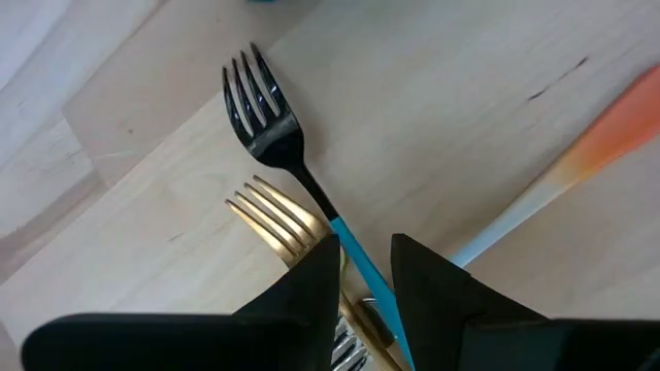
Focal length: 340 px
Prompt: If a gripper meant to grasp the leftmost of the orange-handled fork at (624, 128) or the blue handle at (374, 279) in the image slipped onto the other one, which did it end up grasping?
Response: The orange-handled fork

Prompt: If a sheet were pulled sideways across the picture so it covered the gold fork at (292, 235) before the orange-handled fork at (624, 128), which side would it come from, right or left?
Response: Left

